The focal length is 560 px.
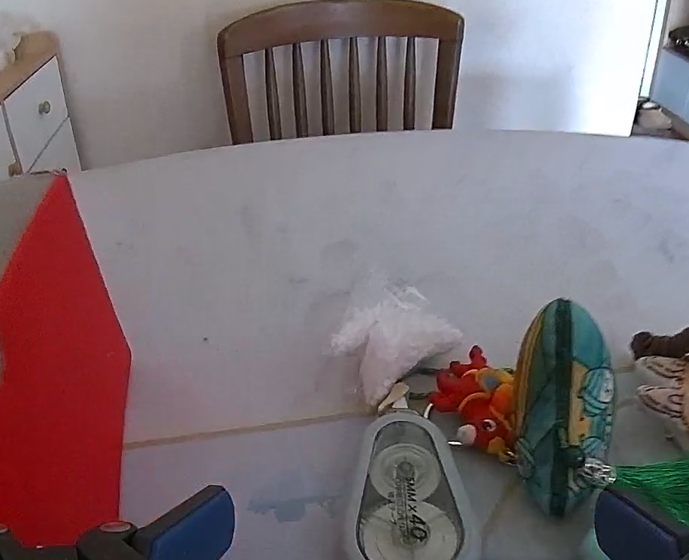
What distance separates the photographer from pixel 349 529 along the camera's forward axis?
0.18m

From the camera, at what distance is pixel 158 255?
0.35 meters

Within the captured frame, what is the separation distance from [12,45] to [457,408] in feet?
3.36

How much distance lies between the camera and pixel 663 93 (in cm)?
255.7

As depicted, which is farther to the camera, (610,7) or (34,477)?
(610,7)

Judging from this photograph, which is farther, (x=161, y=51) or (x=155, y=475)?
(x=161, y=51)

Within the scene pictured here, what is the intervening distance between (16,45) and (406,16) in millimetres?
721

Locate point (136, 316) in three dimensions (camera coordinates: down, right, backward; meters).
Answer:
(0.018, -0.119, -0.306)

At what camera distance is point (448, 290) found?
0.31m

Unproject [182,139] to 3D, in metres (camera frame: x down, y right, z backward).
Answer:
(-0.295, -0.338, -1.113)

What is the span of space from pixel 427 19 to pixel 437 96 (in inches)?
6.33

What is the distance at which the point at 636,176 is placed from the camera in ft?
1.41

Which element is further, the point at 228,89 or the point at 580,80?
the point at 580,80

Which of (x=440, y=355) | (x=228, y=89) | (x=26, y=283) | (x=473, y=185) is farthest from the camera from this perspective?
(x=228, y=89)

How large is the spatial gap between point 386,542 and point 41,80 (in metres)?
0.98

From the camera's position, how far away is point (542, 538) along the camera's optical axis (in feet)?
0.61

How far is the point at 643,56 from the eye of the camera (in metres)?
1.15

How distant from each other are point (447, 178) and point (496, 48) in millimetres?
842

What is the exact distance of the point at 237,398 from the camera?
254 mm

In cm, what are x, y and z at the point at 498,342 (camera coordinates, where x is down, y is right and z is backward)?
(3.1, 7.7, -27.5)

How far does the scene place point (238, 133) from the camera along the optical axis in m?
1.01

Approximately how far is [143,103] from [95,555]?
3.654ft

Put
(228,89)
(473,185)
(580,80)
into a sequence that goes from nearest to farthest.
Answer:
(473,185) → (228,89) → (580,80)
